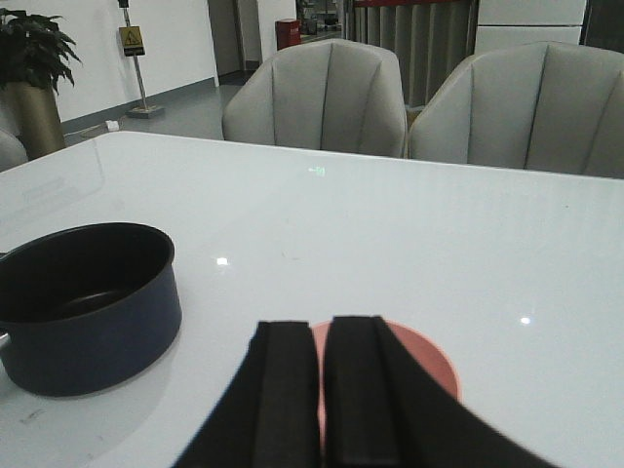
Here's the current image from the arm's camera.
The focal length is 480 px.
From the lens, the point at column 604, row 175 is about 95.9 cm away.
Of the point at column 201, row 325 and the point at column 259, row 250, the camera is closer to the point at column 201, row 325.
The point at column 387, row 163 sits 89.5 cm from the camera.
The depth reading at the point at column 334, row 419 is 8.2 cm.
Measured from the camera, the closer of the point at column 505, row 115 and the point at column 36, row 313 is the point at column 36, row 313.
